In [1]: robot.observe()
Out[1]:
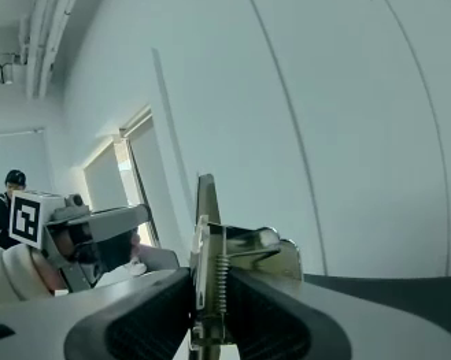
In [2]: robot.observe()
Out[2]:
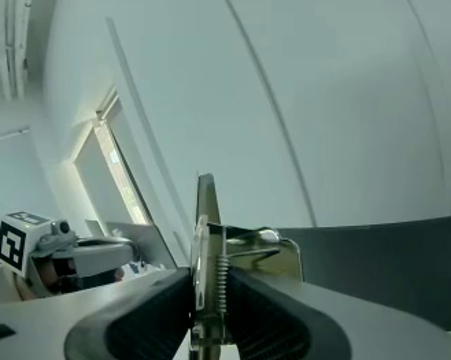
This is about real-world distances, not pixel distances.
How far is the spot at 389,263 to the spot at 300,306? 36.1 centimeters
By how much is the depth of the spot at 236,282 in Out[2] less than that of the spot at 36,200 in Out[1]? 10.4 centimeters
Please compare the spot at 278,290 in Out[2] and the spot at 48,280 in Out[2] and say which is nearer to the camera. the spot at 278,290 in Out[2]
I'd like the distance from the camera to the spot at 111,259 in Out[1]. 25.9 centimeters
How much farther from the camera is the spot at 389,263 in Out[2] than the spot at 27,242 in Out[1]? 10.4 centimeters
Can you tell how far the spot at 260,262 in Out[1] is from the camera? 10.7 centimeters
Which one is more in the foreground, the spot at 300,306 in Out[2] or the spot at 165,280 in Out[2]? the spot at 300,306 in Out[2]
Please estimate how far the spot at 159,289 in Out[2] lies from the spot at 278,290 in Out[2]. 4.9 centimeters
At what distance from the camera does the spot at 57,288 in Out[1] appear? 22.6 centimeters
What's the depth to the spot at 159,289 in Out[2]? 8.0 centimeters
